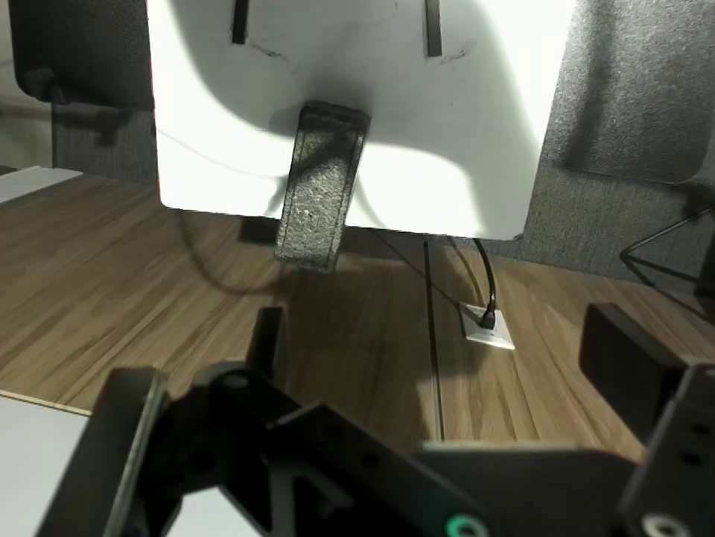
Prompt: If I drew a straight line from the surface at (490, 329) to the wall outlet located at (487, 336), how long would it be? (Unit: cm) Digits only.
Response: 2.9

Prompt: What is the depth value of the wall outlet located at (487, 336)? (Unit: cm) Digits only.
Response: 93.9

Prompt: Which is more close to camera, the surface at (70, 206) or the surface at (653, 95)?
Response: surface at (653, 95)

